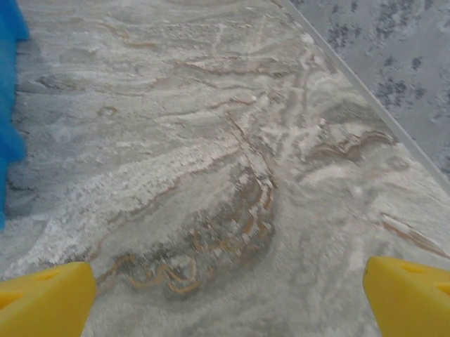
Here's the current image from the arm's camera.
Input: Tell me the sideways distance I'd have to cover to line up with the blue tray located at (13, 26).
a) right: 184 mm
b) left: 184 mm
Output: b
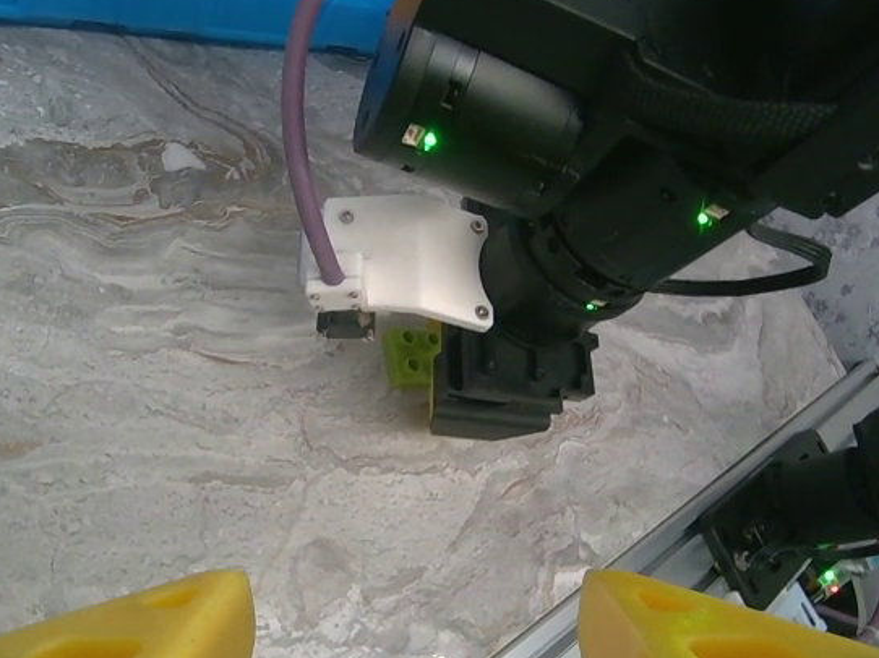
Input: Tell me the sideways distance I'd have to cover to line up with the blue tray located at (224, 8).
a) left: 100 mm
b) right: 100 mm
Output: a
